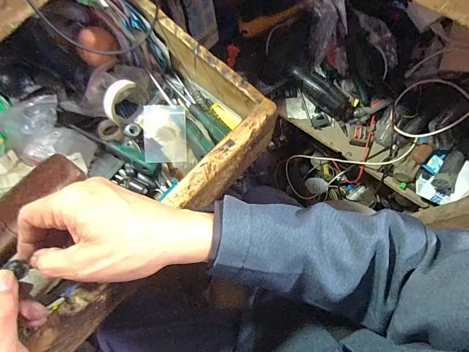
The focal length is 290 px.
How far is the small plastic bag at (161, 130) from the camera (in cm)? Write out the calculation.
Edges: (164, 105), (164, 163)
Actual size: about 7.4 cm
Apparent size = 163 - 105 = 58 px
Depth = focal length * actual size / apparent size = 290 * 7.4 / 58 = 37.0 cm
